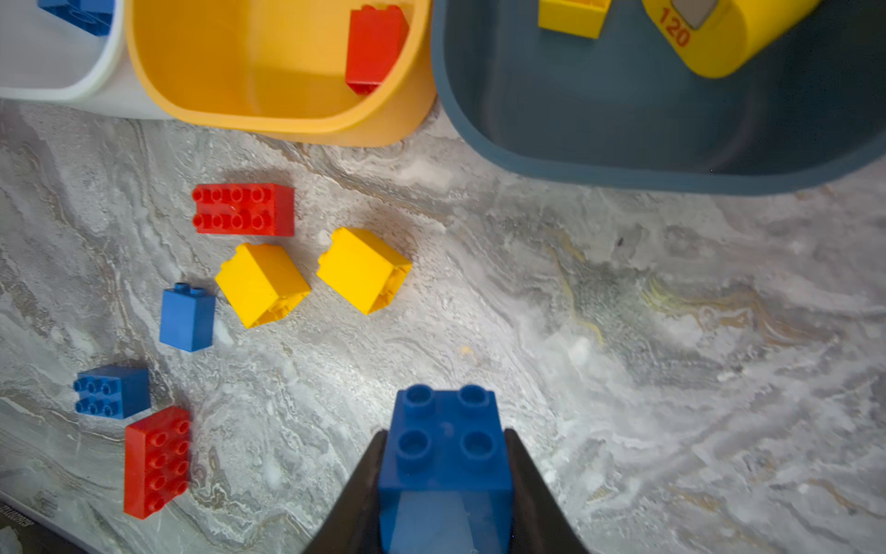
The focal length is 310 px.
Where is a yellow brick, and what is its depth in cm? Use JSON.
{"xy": [573, 17], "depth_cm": 15.1}
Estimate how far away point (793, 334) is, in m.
0.156
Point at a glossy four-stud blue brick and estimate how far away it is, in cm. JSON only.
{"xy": [446, 455], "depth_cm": 7.4}
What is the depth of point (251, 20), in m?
0.209
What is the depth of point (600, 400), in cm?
17.9
